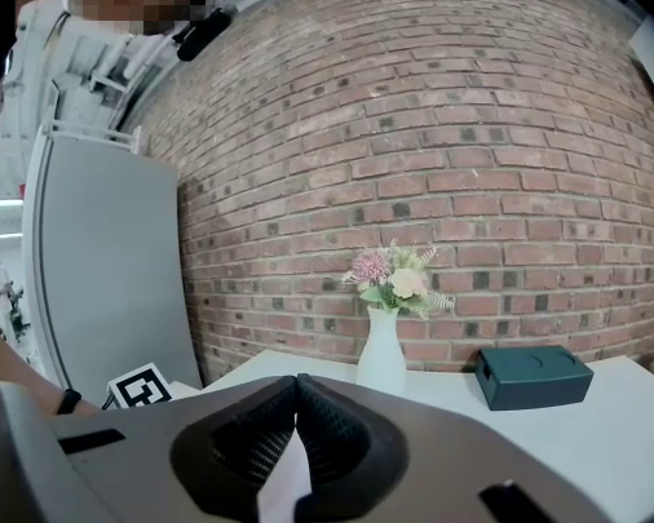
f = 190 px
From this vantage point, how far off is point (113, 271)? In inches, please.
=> Roughly 16.3 inches
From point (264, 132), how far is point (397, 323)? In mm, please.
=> Roughly 734 millimetres
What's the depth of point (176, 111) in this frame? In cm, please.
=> Roughly 77.9 centimetres
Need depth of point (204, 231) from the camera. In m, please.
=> Roughly 0.705 metres
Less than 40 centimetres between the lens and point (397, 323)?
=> Nope
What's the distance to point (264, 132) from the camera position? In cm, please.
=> Roughly 59.5 centimetres
